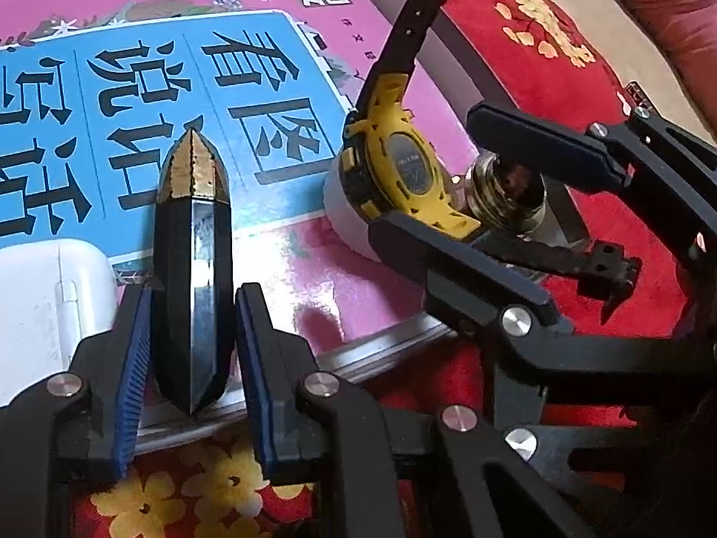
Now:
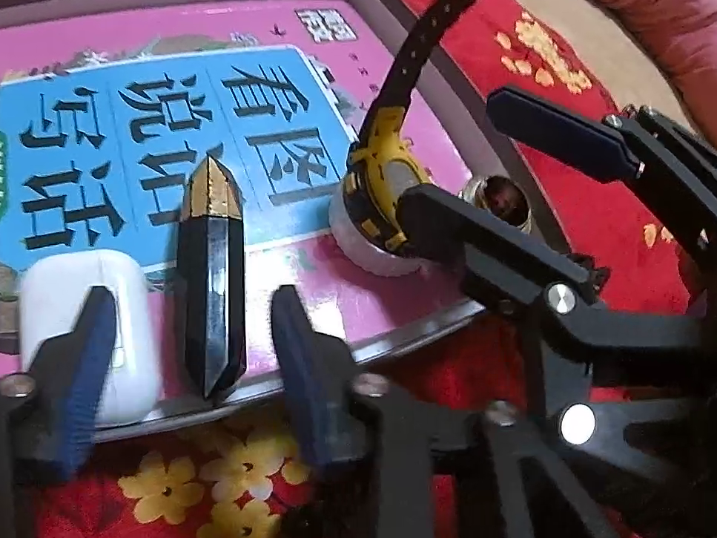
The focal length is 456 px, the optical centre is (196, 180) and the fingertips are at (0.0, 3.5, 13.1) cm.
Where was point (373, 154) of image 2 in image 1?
[373, 126]
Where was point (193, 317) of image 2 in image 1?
[173, 316]
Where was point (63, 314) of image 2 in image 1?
[20, 314]
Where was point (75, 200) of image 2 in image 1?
[37, 182]
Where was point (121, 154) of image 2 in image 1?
[89, 130]
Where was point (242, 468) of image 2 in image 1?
[228, 483]
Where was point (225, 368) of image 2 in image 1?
[207, 378]
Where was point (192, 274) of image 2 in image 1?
[172, 265]
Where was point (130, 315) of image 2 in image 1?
[94, 314]
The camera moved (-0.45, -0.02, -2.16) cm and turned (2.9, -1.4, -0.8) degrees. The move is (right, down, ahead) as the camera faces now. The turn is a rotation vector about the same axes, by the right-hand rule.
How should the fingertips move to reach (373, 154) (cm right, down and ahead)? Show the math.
In image 1: (373, 126)
Lens distortion: small
Corrected for the turn = (373, 126) rotated by (-2.9, 1.4, 0.8) degrees = (386, 151)
Parallax in x = 386 − 373 = 13 px
Pixels from centre = 386 − 196 = 190 px
Depth = (focal length × move right − pixels from centre × move ahead) / parallax = (456 × (-0.45) − 190 × (-2.16)) / 13 = (-205.2 − (-410.4)) / 13 = 205.2 / 13 = 15.8 cm
Right of the camera ≈ 6.5 cm
Down from the camera ≈ -1.0 cm
Offset = (right, down, depth) − fingertips = (6.5, -1.0, 15.8) − (0.0, 3.5, 13.1) = (6.5, -4.5, 2.7) cm
Between the fingers? no
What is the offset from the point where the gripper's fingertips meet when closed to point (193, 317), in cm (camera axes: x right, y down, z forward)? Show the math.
In image 1: (173, 316)
Lens distortion: small
Corrected for the turn = (173, 316) rotated by (-2.9, 1.4, 0.8) degrees = (182, 341)
Parallax in y = 341 − 317 = 24 px
Pixels from centre = 341 − 180 = 161 px
Depth = (focal length × move down − pixels from centre × move ahead) / parallax = (456 × (-0.02) − 161 × (-2.16)) / 24 = (-9.12 − (-347.76)) / 24 = 338.64 / 24 = 14.1 cm
Right of the camera ≈ -0.1 cm
Down from the camera ≈ 4.4 cm
Offset = (right, down, depth) − fingertips = (-0.1, 4.4, 14.1) − (0.0, 3.5, 13.1) = (-0.1, 0.9, 1.0) cm
Between the fingers? maybe
